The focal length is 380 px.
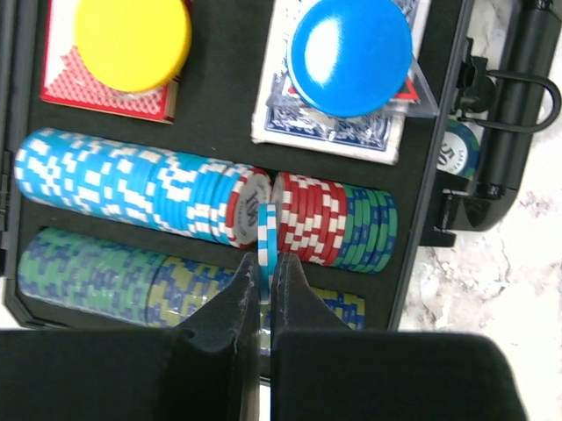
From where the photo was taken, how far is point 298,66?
0.15 meters

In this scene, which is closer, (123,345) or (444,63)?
(123,345)

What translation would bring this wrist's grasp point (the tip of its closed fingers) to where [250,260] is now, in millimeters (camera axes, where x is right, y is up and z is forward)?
(-8, 3, -14)

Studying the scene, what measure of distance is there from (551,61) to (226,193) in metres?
0.18

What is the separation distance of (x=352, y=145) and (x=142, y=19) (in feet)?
0.34

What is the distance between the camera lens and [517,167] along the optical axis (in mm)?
195

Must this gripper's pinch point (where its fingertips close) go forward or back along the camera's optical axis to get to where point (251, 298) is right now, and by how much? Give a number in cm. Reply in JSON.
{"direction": "back", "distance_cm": 5.0}

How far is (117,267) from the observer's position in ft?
0.61

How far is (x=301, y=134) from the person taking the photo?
17.0 centimetres

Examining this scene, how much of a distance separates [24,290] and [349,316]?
0.532ft

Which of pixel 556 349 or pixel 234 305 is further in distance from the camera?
pixel 556 349

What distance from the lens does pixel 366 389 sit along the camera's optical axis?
1.20 inches

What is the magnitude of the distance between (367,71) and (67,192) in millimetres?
145

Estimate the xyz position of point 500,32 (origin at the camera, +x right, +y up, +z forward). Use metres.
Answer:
(0.122, 0.099, 0.206)

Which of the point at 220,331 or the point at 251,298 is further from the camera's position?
the point at 251,298

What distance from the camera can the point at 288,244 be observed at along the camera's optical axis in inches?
6.68

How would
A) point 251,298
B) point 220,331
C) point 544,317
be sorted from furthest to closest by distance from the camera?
point 544,317, point 251,298, point 220,331

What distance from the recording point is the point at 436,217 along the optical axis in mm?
175

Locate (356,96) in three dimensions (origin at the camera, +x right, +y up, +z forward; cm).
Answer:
(3.0, 4.5, 14.9)

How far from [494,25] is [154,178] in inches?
7.83

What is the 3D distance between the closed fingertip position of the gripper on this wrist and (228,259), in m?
0.04

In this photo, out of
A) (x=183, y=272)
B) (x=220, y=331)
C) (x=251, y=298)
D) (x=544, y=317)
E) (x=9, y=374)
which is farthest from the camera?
(x=544, y=317)

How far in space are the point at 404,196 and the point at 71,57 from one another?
0.550ft

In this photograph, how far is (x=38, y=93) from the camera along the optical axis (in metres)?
0.20

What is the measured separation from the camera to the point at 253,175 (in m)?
0.17

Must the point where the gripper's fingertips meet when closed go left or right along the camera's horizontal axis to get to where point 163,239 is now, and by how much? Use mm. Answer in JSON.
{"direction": "left", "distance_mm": 56}

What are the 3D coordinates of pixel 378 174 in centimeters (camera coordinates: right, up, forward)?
(4.5, 1.7, 17.4)
